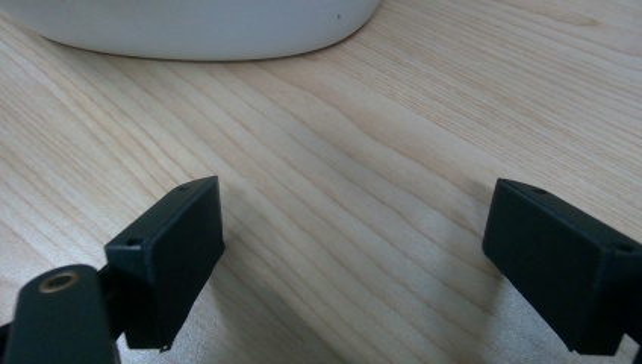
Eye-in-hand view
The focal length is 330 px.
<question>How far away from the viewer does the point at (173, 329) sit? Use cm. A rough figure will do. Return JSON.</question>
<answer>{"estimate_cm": 7}</answer>
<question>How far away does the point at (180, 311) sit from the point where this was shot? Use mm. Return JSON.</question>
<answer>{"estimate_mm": 70}</answer>
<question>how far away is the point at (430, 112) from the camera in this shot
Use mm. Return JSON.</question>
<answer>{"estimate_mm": 127}</answer>
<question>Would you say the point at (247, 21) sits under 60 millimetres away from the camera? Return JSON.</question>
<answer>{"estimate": false}</answer>
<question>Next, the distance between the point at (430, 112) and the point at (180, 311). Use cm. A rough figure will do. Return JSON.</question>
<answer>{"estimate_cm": 11}</answer>
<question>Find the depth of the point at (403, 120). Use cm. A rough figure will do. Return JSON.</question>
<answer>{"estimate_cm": 13}</answer>
